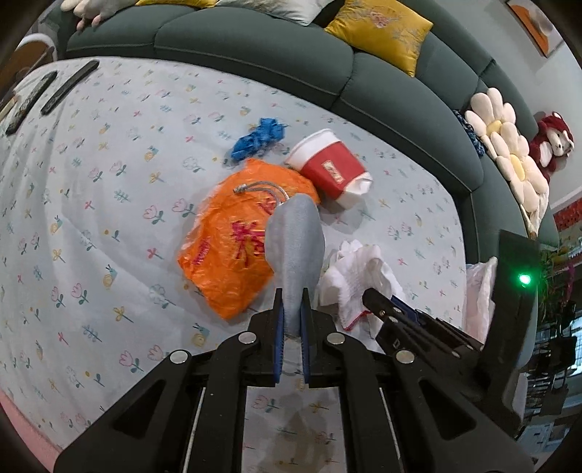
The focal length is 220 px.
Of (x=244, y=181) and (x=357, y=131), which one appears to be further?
(x=357, y=131)

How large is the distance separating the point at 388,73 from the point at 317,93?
33.4 cm

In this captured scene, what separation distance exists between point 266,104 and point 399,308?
30.7 centimetres

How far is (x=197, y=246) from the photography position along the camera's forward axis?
0.169m

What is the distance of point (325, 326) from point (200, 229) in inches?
5.14

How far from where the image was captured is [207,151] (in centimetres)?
22.6

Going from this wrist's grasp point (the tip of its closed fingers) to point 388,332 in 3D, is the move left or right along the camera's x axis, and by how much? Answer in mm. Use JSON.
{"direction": "right", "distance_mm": 64}

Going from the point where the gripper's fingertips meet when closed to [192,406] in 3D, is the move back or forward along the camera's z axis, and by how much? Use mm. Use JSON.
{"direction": "back", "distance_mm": 80}

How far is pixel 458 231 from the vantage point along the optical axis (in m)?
0.339

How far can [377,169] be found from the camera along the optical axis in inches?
12.13

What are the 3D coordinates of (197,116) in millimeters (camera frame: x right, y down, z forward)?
(-121, -153, 238)

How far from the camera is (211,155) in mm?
226

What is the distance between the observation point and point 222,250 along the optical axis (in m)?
0.163

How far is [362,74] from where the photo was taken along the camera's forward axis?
578 mm

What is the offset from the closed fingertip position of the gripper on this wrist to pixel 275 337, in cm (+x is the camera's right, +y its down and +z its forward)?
(-0.6, 0.3, -5.2)

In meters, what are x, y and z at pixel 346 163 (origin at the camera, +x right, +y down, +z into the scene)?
(0.063, -0.084, 0.244)

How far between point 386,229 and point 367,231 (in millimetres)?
33

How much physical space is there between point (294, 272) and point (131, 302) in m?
0.151

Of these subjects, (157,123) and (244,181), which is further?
(157,123)

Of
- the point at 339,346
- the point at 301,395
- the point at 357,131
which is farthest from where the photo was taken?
the point at 357,131

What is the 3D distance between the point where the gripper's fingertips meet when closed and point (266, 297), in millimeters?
70

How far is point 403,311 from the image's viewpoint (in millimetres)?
162

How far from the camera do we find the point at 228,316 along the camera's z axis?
0.168m

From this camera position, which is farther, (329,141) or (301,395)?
(329,141)

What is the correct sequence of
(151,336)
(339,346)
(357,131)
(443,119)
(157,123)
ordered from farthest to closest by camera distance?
(443,119) > (357,131) > (157,123) > (151,336) > (339,346)

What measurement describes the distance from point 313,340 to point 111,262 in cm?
18.9

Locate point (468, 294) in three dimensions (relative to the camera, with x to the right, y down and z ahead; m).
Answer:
(0.311, 0.103, 0.294)
